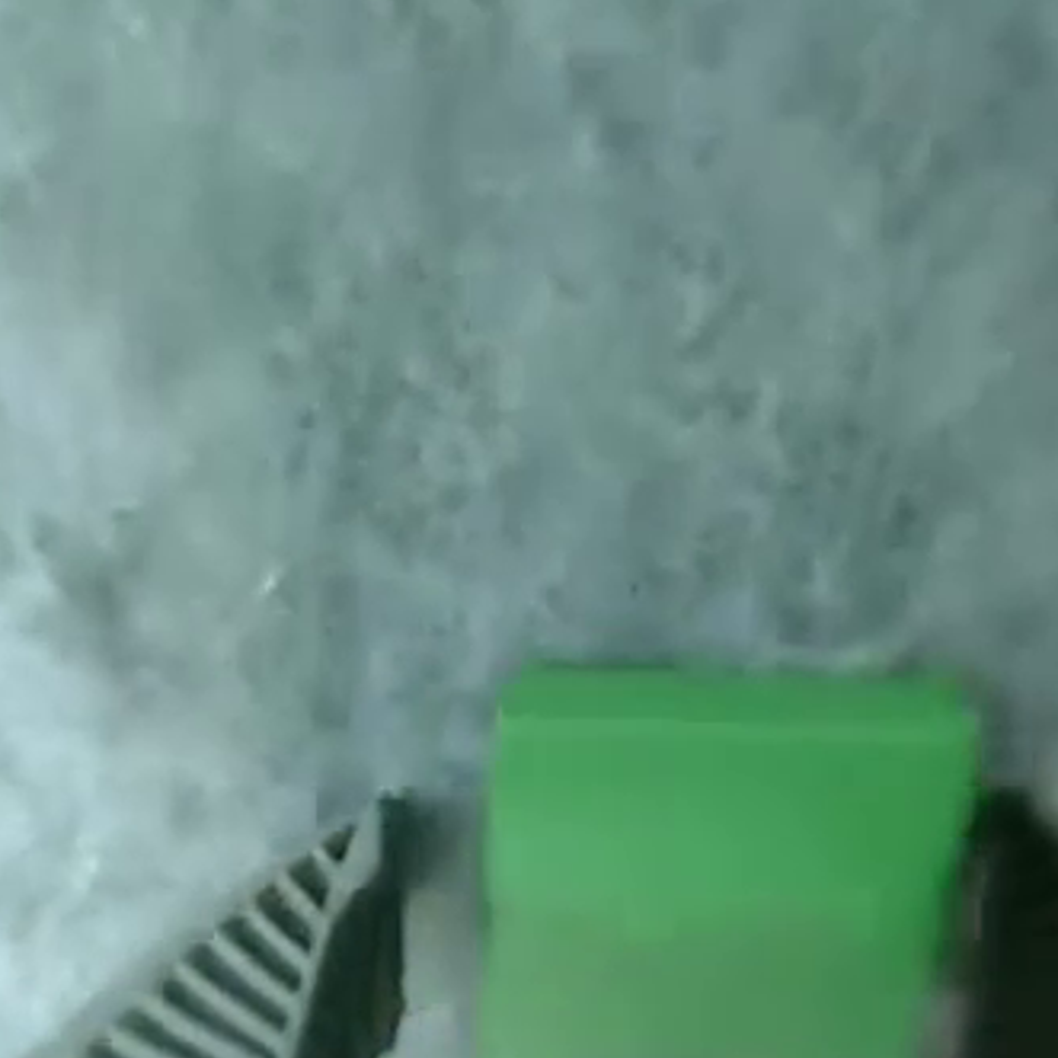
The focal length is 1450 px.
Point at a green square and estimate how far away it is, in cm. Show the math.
Position in the image: (723, 855)
Edges: (487, 876), (951, 890)
Size in the image = √((951 - 487)² + (890 - 876)²) = 464 px
Actual size ≈ 3.4 cm
Distance from the camera = focal length · actual size / size in the image = 1450 · 3.4 / 464 = 10.6 cm
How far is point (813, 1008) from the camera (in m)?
0.111
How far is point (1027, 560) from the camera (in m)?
0.105
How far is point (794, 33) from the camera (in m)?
0.089
